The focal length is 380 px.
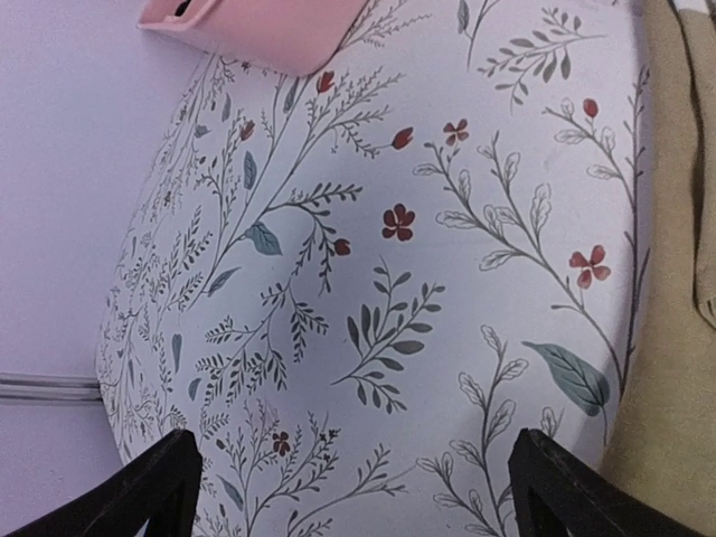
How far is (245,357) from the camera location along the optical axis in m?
0.21

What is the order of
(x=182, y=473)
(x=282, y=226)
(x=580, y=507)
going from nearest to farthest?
(x=580, y=507) < (x=182, y=473) < (x=282, y=226)

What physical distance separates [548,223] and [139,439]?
0.39 m

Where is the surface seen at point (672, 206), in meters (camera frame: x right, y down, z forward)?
(0.096, -0.017, 0.087)

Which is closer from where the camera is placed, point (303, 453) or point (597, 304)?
point (597, 304)

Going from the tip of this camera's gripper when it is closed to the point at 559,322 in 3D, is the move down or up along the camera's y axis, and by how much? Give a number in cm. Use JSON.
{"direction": "up", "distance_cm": 3.2}

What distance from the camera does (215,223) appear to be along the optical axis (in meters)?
0.26

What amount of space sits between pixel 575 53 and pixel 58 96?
1.366 feet

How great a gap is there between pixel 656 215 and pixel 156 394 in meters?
0.36

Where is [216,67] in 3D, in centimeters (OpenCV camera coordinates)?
(-13.0, -18.4, 31.1)

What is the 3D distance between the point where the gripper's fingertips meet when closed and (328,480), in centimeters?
8.6

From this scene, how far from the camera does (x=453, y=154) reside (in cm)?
14.7

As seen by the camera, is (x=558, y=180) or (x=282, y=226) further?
(x=282, y=226)

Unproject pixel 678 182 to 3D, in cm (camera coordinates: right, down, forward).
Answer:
(10.0, -2.5, 8.7)

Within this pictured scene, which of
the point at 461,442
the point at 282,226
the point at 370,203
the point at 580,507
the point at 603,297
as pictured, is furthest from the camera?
the point at 282,226

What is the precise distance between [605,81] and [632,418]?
11.5cm

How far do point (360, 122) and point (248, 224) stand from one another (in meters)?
0.10

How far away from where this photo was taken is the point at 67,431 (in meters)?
0.38

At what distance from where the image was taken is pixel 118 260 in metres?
0.41

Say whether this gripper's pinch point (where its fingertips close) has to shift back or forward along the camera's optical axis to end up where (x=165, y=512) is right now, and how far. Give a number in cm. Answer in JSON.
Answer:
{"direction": "back", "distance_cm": 1.7}

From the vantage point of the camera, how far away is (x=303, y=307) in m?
0.19

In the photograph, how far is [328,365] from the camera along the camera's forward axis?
171 millimetres

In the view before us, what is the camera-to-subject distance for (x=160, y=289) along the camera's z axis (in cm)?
30.4

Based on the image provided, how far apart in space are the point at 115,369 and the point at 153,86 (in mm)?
318

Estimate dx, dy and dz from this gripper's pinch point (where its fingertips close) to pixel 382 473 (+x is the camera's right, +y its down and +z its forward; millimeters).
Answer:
(11, 37, 51)

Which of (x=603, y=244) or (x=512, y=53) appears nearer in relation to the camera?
(x=603, y=244)

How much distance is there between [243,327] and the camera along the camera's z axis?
21.7cm
